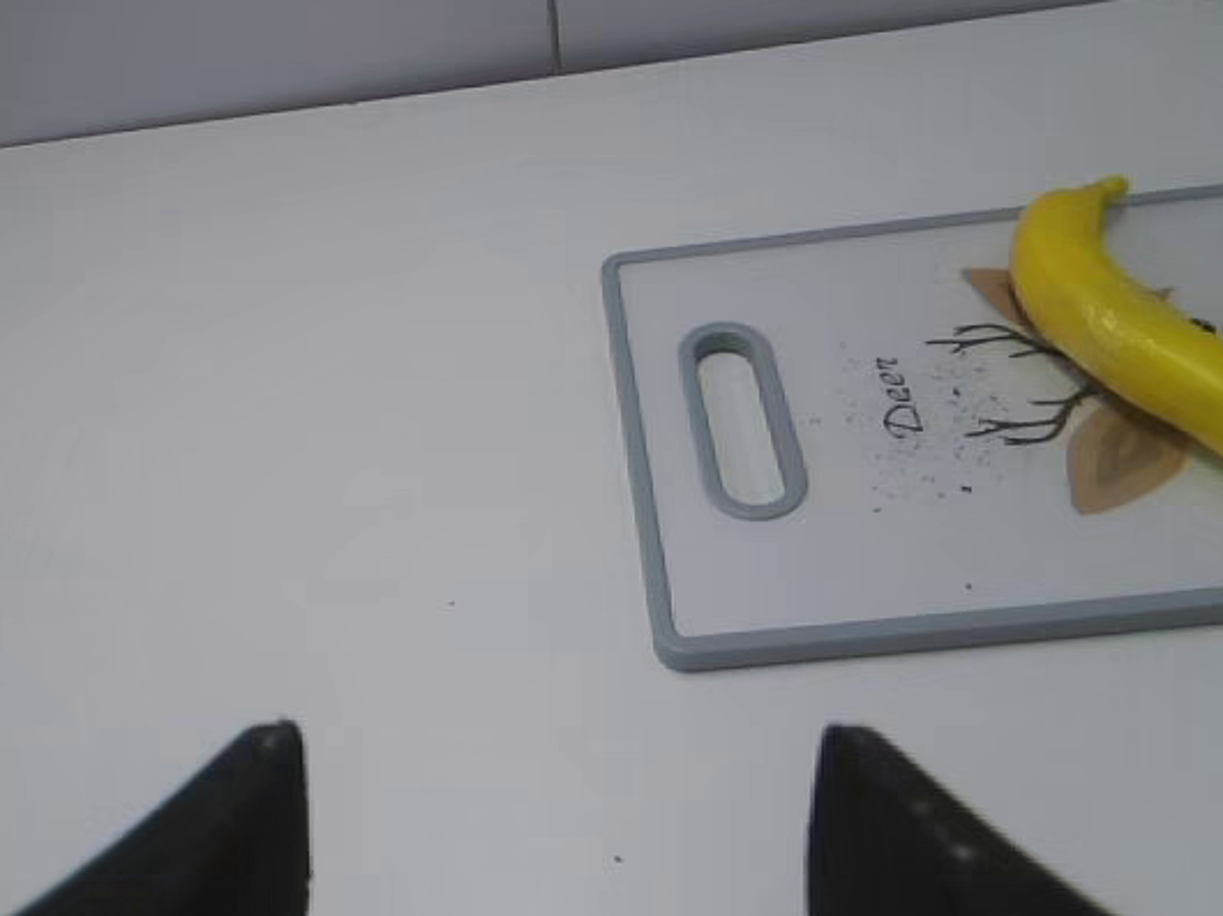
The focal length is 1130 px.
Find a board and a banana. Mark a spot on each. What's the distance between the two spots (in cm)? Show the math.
Board: pixel (864, 483), depth ≈ 43.7 cm
Banana: pixel (1178, 370), depth ≈ 41.6 cm
Offset in the image plane ≈ 11.4 cm
Depth offset = 43.7 - 41.6 = 2.1 cm
Straight-line distance = sqrt(offset in the image plane^2 + depth offset^2) = sqrt(11.4^2 + 2.1^2) = 11.6 cm
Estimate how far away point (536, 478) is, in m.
0.461
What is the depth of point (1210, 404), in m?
0.410
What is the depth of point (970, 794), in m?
0.361
